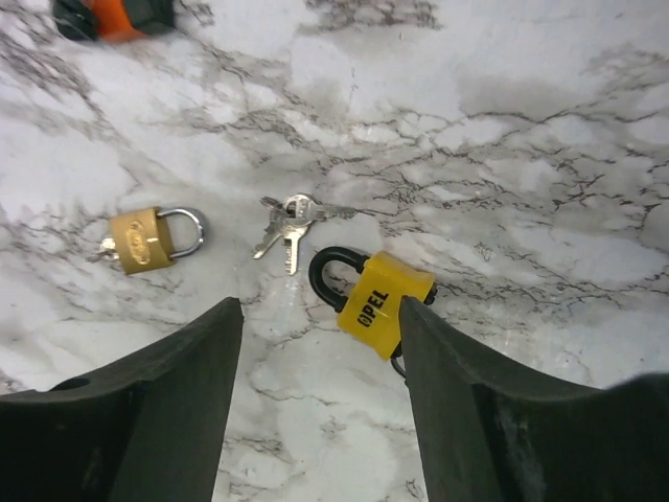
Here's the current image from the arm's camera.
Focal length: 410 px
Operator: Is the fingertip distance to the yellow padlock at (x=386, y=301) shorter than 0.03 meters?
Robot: Nope
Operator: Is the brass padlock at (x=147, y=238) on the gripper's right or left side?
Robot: Left
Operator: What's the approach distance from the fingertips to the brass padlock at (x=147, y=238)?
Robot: 3.2 inches
